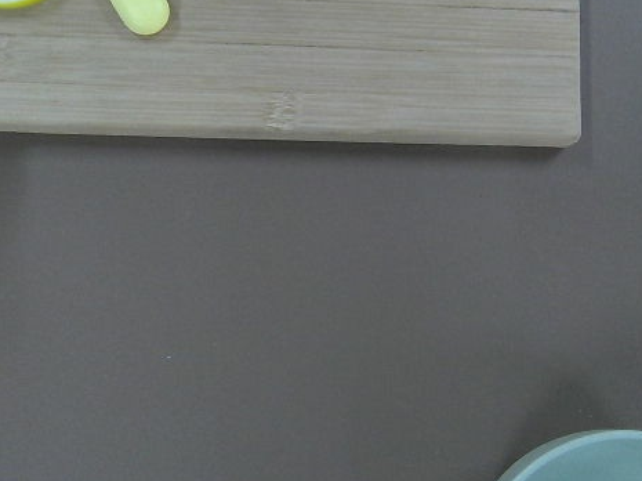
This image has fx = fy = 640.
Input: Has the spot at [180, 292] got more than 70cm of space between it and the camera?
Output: No.
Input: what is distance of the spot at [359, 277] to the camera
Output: 31.4cm.
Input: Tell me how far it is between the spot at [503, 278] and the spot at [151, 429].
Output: 18.5cm.
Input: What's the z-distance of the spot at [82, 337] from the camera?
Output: 31.1cm.
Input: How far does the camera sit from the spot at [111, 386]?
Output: 31.0cm.
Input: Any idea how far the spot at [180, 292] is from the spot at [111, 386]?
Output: 5.5cm.
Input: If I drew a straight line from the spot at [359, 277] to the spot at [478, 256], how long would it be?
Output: 6.0cm.
